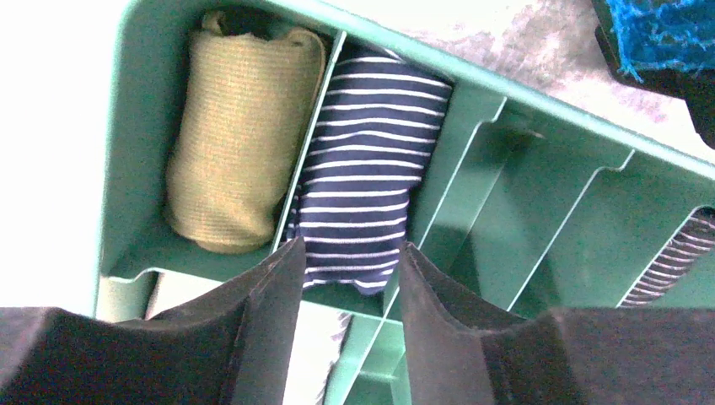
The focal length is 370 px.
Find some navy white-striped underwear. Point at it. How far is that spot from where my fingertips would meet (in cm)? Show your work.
Where the fingertips would meet: pixel (350, 246), depth ≈ 14.9 cm
Navy white-striped underwear: pixel (383, 110), depth ≈ 15.1 cm
Forward = object depth − fingertip depth = 15.1 − 14.9 = 0.2 cm
Right of the fingertips ≈ 1.4 cm
Down from the fingertips ≈ -5.6 cm
Total distance = √(forward² + right² + down²) = √(0.2² + 1.4² + (-5.6)²) = 5.8 cm
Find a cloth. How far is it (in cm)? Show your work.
Pixel: (254, 76)
Edges: (182, 125), (298, 148)
Size in the image = √((298 − 182)² + (148 − 125)²) = 118 px
Actual size ≈ 4.6 cm
Depth = focal length × actual size ÷ size in the image = 370 × 4.6 ÷ 118 = 14.4 cm
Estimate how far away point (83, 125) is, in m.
0.19
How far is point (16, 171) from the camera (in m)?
0.20
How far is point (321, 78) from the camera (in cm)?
14.8
